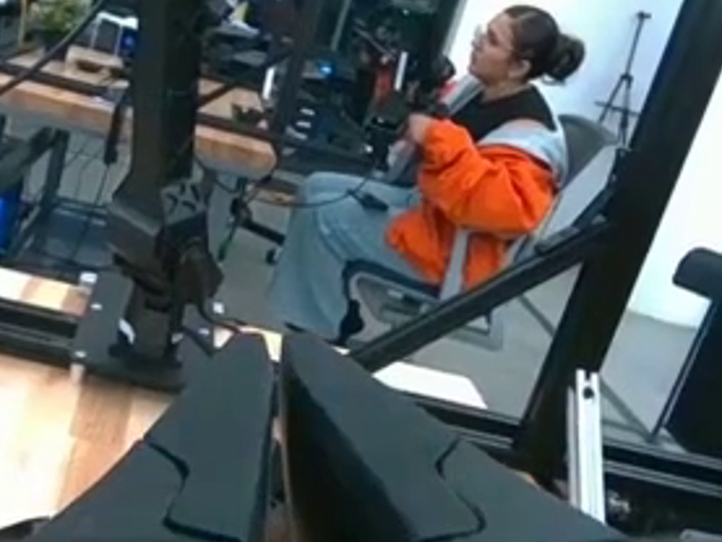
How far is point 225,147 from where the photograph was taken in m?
1.927

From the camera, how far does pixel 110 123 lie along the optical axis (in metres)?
1.880

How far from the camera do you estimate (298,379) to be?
0.309ft

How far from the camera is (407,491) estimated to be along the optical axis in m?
0.068

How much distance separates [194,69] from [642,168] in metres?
0.367

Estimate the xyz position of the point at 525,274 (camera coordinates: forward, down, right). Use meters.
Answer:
(0.736, 0.002, 0.131)

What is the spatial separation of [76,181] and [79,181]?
1.2cm

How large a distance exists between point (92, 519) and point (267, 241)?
357.9 cm

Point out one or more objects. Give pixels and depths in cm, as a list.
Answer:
- orange jacket [467,181]: 213.1 cm

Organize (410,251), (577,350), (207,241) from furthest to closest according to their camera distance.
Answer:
1. (410,251)
2. (577,350)
3. (207,241)

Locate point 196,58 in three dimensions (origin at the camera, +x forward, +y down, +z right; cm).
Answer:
(60.6, -15.7, -12.1)

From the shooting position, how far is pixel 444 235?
7.280 ft

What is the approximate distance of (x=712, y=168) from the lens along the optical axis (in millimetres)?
3730

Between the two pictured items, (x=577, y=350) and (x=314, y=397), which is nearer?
(x=314, y=397)

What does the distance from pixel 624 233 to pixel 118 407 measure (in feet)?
1.436

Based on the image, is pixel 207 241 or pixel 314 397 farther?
pixel 207 241

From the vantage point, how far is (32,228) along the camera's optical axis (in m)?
2.845

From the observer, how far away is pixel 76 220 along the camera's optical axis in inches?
119.29
